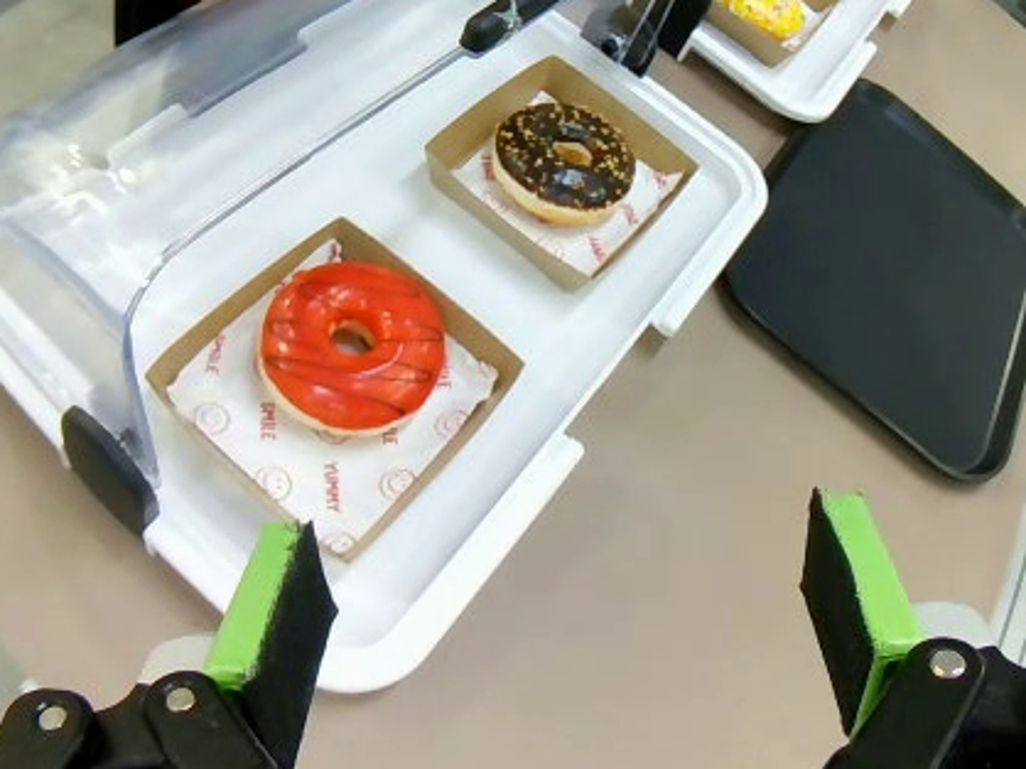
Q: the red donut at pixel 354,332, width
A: 9.1 cm.
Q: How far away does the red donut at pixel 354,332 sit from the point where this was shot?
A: 44.3 cm.
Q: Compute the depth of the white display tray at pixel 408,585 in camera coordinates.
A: 40.1 cm.
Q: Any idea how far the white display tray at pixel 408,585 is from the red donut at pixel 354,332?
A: 12.9 cm.
